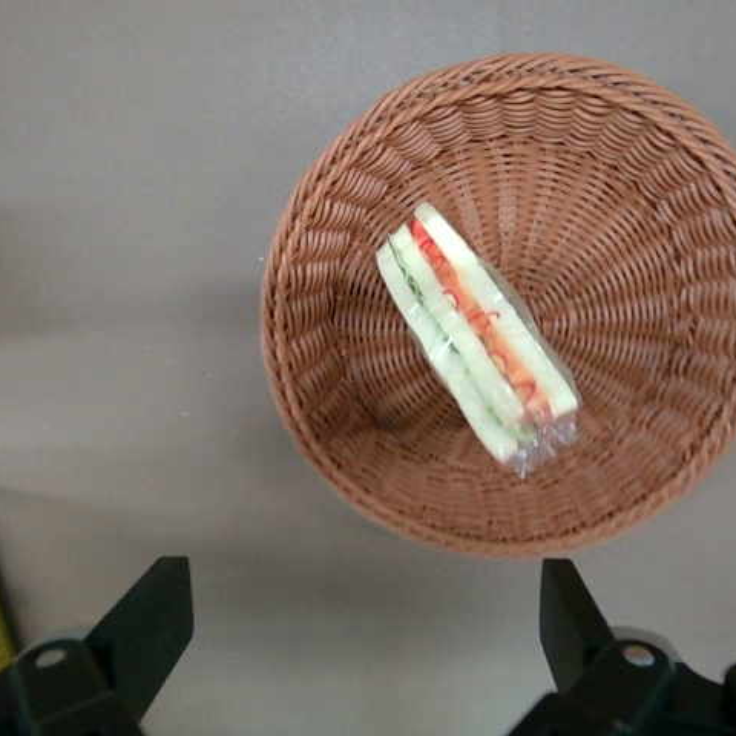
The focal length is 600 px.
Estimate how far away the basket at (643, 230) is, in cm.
34.4
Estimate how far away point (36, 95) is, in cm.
35.2
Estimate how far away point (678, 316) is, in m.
0.38
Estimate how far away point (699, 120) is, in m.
0.30
